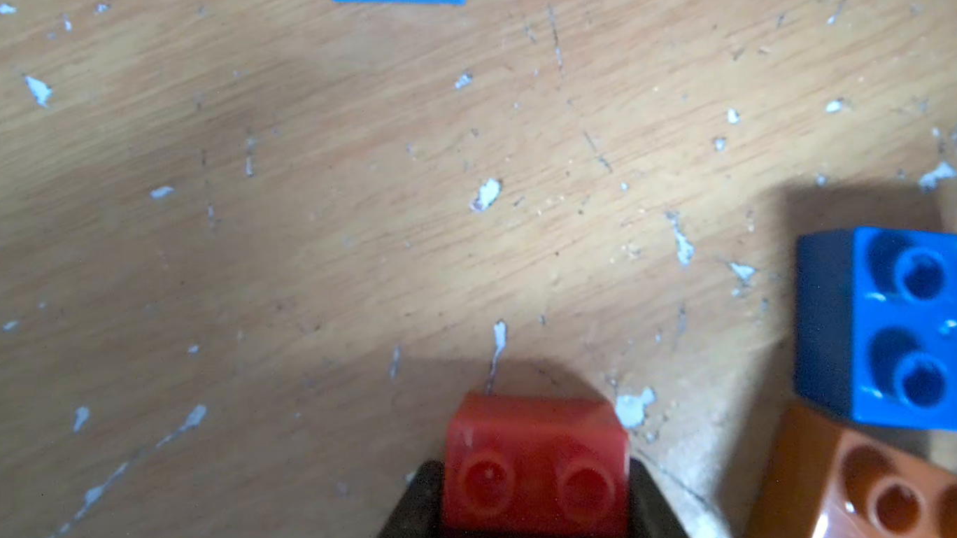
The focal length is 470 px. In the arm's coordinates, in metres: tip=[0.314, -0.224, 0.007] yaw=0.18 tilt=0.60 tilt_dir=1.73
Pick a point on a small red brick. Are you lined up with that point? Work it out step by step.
Small red brick: pixel (536, 446)
Spot straight below the gripper: (522, 482)
Offset right in the picture ≈ 0.002 m
Offset up in the picture ≈ 0.012 m
Picture right, in the arm's axes = (cos(yaw), sin(yaw)) = (cos(0.18), sin(0.18)) = (0.984, 0.179)
Picture up, in the arm's axes = (-sin(yaw), cos(yaw)) = (-0.179, 0.984)
Move = offset right * picture right + offset up * picture up = 0.002 * (0.984, 0.179) + 0.012 * (-0.179, 0.984) = (0.000, 0.012) m
Target = tip + move = (0.314, -0.224) + (0.000, 0.012) = (0.314, -0.212) m
Distance to move = sqrt(0.000^2 + 0.012^2) = 0.012 m
Lined up (within 0.02 m)? 0.012 < 0.02, so yes
